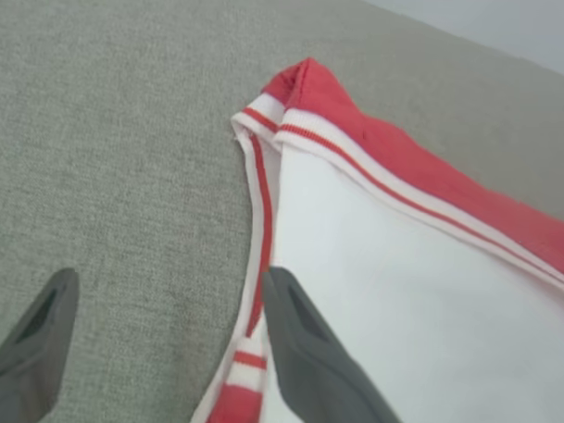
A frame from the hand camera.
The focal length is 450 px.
At what distance from the camera does the striped sleeve hem at pixel x=262, y=222 appear?
=> Estimated at 18.8 cm.
At what distance from the camera does the spot at pixel x=228, y=41 appear?
=> Estimated at 26.5 cm.
At what distance from the camera does the spot at pixel x=375, y=72 appear?
=> Estimated at 30.9 cm.
At what distance from the camera does the spot at pixel x=102, y=183 appear?
=> Estimated at 16.7 cm.
At what distance from the camera does the spot at pixel x=470, y=81 appear?
=> Estimated at 36.7 cm.
